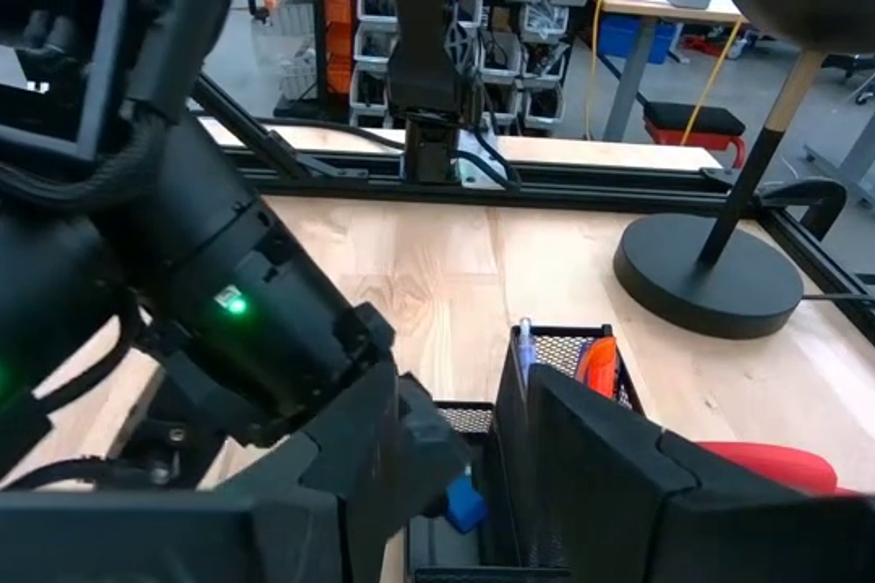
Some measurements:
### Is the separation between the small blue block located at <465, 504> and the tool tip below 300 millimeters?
yep

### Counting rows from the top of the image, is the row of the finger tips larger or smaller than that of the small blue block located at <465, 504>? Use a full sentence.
The row number is smaller for the finger tips.

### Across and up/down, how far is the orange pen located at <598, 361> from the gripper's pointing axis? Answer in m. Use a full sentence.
The alignment correction needed for the orange pen located at <598, 361> in the gripper's frame is 0.077 meters right and 0.059 meters down.

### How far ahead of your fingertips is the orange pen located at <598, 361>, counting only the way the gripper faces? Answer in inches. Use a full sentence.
In the gripper's forward direction, the gap from the tips to the orange pen located at <598, 361> measures 4.7 inches.

